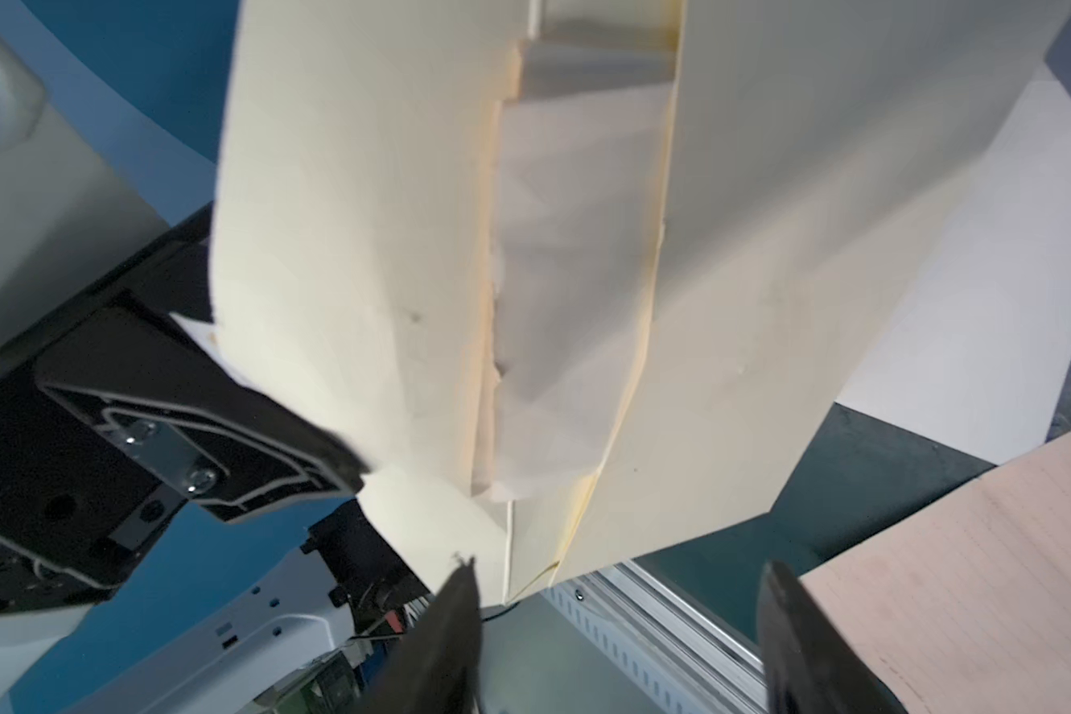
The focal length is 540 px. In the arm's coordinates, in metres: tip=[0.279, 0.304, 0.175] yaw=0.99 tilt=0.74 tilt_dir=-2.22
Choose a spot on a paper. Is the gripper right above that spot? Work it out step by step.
Paper: pixel (965, 367)
Where the gripper would land: (906, 299)
Error right in the picture ≈ 0.023 m
Error up in the picture ≈ -0.018 m
Picture right, in the arm's axes = (cos(yaw), sin(yaw)) = (cos(0.99), sin(0.99)) = (0.549, 0.836)
Picture up, in the arm's axes = (-sin(yaw), cos(yaw)) = (-0.836, 0.549)
Move = error right × picture right + error up × picture up = 0.023 × (0.549, 0.836) + (-0.018) × (-0.836, 0.549) = (0.028, 0.009) m
Goal = tip + move = (0.279, 0.304) + (0.028, 0.009) = (0.307, 0.313) m
Distance to move = √(0.028² + 0.009²) = 0.029 m
Lined up (within 0.02 m)? 0.029 ≥ 0.02, so no
